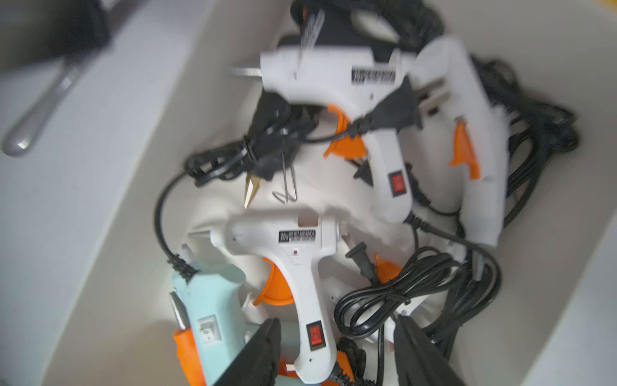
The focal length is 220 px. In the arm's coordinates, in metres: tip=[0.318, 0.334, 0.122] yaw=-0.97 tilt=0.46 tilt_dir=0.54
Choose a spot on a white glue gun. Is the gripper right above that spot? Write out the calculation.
White glue gun: at (300, 248)
Going straight down, the gripper lands at: (320, 269)
Offset right in the image ≈ -0.014 m
Offset up in the image ≈ 0.016 m
Image right, in the arm's axes = (cos(yaw), sin(yaw)) = (cos(-0.97), sin(-0.97)) = (0.565, -0.825)
Image up, in the arm's axes = (-sin(yaw), cos(yaw)) = (0.825, 0.565)
Move = offset right × image right + offset up × image up = -0.014 × (0.565, -0.825) + 0.016 × (0.825, 0.565) = (0.005, 0.021) m
Target = tip + move = (0.318, 0.334) + (0.005, 0.021) = (0.323, 0.355) m
Distance to move = √(0.005² + 0.021²) = 0.022 m
Lined up (within 0.02 m)? 0.022 ≥ 0.02, so no
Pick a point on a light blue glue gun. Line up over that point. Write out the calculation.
Light blue glue gun: at (207, 300)
Going straight down, the gripper lands at: (320, 269)
Offset right in the image ≈ -0.075 m
Offset up in the image ≈ -0.013 m
Image right, in the arm's axes = (cos(yaw), sin(yaw)) = (cos(-0.97), sin(-0.97)) = (0.565, -0.825)
Image up, in the arm's axes = (-sin(yaw), cos(yaw)) = (0.825, 0.565)
Move = offset right × image right + offset up × image up = -0.075 × (0.565, -0.825) + (-0.013) × (0.825, 0.565) = (-0.053, 0.055) m
Target = tip + move = (0.318, 0.334) + (-0.053, 0.055) = (0.265, 0.389) m
Distance to move = √((-0.053)² + 0.055²) = 0.076 m
Lined up before moving (within 0.02 m)? 0.076 ≥ 0.02, so no
